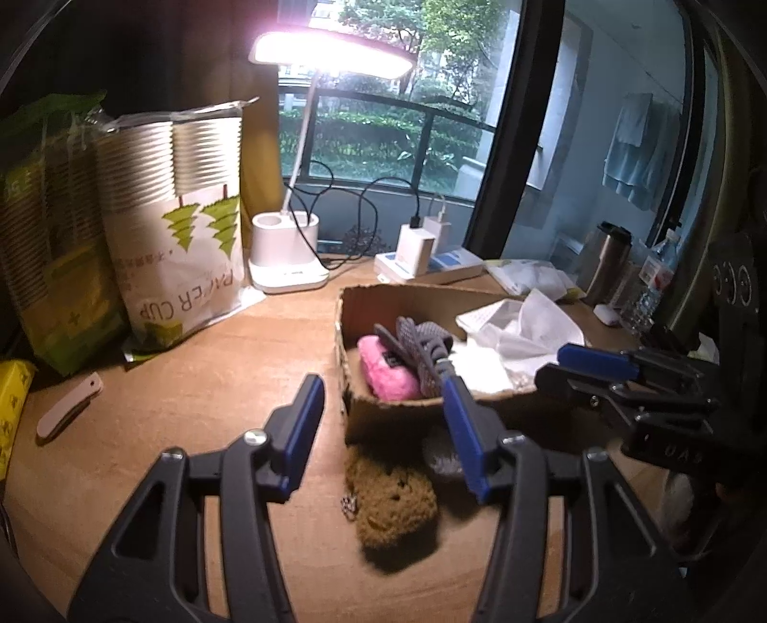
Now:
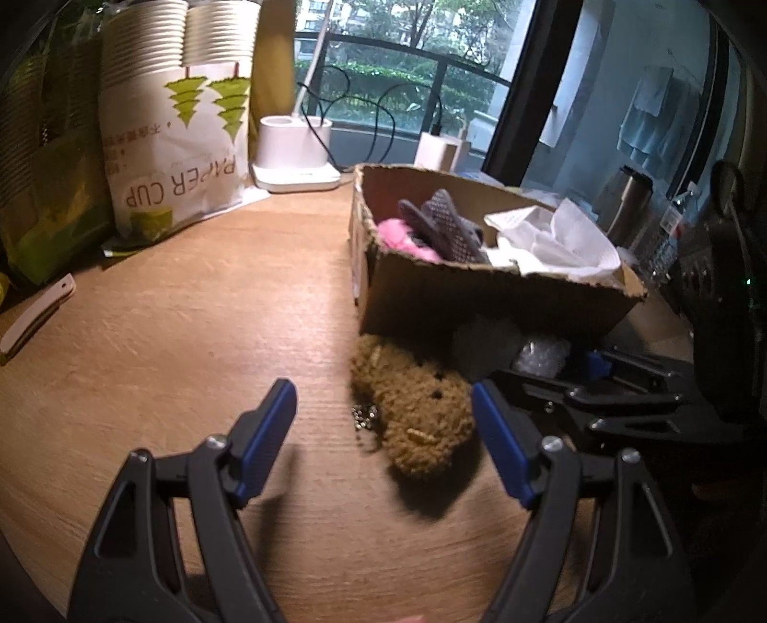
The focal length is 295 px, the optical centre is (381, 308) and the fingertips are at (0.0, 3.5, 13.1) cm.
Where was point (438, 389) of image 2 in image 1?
[398, 494]
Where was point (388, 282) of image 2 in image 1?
[361, 415]
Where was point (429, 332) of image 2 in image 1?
[403, 440]
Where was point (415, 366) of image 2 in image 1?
[385, 474]
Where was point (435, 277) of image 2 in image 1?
[398, 412]
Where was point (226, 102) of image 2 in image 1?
[219, 223]
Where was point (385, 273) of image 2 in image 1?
[358, 411]
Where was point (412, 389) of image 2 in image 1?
[377, 491]
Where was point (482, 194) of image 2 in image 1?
[454, 297]
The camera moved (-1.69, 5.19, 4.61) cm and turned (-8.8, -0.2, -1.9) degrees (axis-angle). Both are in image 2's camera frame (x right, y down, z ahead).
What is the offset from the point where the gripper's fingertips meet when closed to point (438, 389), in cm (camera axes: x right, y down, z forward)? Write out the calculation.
Match in image 1: (398, 494)
Lens distortion: too large to triangulate
Depth ~ 12.8 cm
Right of the camera ~ 2.6 cm
Down from the camera ~ 3.6 cm
Offset = (right, down, depth) - fingertips = (2.6, 3.6, 12.8) - (0.0, 3.5, 13.1) = (2.6, 0.1, -0.3) cm
Would closing now pinch that exact spot? maybe
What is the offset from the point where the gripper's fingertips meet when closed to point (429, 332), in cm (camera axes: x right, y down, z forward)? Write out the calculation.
Match in image 1: (403, 440)
Lens distortion: too large to triangulate
Depth ~ 15.9 cm
Right of the camera = (x - centre x) * depth / focal length = (429 - 381) * 15.9 / 295 = 2.6 cm
Down from the camera = (y - centre y) * depth / focal length = (332 - 308) * 15.9 / 295 = 1.3 cm
Offset = (right, down, depth) - fingertips = (2.6, 1.3, 15.9) - (0.0, 3.5, 13.1) = (2.6, -2.2, 2.8) cm
Would closing now pinch that exact spot? no
